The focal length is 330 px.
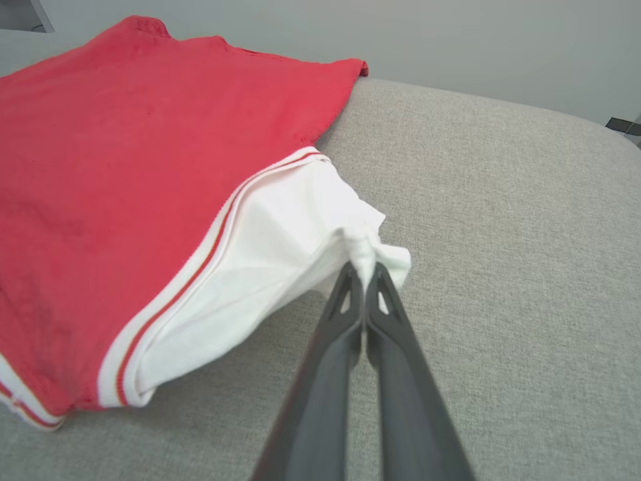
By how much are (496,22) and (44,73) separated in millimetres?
566

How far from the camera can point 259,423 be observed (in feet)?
0.497

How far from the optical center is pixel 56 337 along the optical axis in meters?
0.159

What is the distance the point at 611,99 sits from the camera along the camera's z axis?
0.465 m

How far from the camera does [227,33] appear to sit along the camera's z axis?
61.7 centimetres

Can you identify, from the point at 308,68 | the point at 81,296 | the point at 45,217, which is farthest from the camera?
the point at 308,68

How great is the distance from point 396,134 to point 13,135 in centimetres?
30.9

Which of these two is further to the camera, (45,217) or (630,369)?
(45,217)

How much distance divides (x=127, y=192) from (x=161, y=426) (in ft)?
0.472

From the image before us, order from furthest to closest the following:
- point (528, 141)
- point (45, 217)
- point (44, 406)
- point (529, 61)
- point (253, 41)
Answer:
point (253, 41)
point (529, 61)
point (528, 141)
point (45, 217)
point (44, 406)

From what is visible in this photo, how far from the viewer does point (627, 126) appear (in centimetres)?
48.3

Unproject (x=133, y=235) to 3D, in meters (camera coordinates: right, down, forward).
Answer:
(-0.106, -0.003, 0.195)

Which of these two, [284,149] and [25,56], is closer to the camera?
[284,149]

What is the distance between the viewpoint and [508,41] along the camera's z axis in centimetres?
46.5

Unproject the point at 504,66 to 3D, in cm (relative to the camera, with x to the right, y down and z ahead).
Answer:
(29.3, -27.8, 49.0)

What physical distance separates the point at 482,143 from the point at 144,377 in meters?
0.308

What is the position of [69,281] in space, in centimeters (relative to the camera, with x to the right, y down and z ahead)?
(-12.9, 2.1, 17.7)

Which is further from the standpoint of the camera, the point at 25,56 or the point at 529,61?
the point at 529,61

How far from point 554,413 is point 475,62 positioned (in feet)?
1.739

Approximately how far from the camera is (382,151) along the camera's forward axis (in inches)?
10.77

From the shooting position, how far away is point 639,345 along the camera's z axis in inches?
6.84

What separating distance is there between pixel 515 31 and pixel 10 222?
0.613m

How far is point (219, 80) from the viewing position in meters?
0.328
